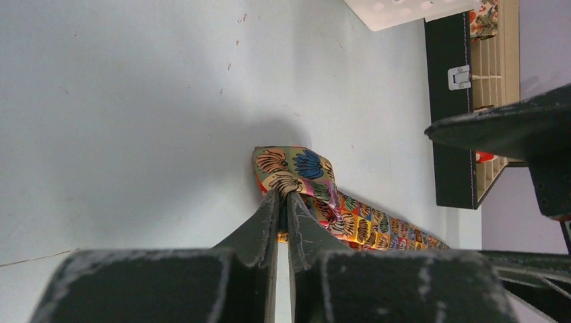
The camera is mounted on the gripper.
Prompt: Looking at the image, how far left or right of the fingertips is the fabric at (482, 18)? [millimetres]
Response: Right 233 mm

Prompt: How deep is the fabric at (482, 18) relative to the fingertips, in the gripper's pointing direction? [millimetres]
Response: 262 mm

